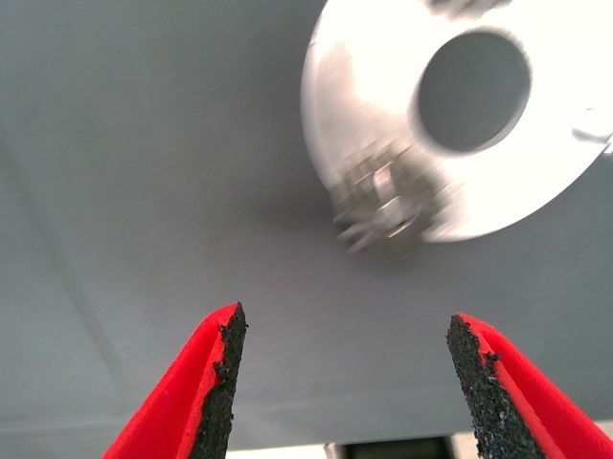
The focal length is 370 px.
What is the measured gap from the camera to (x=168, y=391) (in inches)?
2.56

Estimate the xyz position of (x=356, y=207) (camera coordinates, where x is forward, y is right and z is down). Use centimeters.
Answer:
(17.6, 2.1, -1.2)

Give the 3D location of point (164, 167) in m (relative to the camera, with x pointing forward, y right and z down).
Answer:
(0.164, -0.066, -0.029)

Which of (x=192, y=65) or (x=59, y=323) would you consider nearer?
(x=192, y=65)

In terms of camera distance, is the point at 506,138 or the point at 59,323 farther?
the point at 59,323

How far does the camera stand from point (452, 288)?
20.6 cm

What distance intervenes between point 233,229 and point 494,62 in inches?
5.29

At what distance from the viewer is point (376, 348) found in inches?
8.98

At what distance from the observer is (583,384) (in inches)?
10.06

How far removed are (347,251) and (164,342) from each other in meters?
0.121

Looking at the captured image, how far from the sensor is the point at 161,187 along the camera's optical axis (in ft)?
0.553

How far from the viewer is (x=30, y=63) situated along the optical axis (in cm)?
14.1

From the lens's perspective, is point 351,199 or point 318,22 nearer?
point 318,22

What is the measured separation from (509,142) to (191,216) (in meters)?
0.148

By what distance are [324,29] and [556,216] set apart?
0.144 meters

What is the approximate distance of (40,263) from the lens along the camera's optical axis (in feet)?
0.610

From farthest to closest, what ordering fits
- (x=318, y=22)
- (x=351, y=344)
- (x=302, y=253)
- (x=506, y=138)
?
(x=351, y=344), (x=302, y=253), (x=506, y=138), (x=318, y=22)

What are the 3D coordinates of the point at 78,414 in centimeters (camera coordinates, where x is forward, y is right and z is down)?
(24.6, -15.7, 12.2)

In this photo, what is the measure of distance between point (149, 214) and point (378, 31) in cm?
12.7

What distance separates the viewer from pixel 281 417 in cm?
25.9

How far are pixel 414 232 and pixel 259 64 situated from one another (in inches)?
4.11

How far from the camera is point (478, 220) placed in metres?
0.178

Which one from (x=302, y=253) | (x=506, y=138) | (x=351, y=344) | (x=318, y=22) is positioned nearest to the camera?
(x=318, y=22)
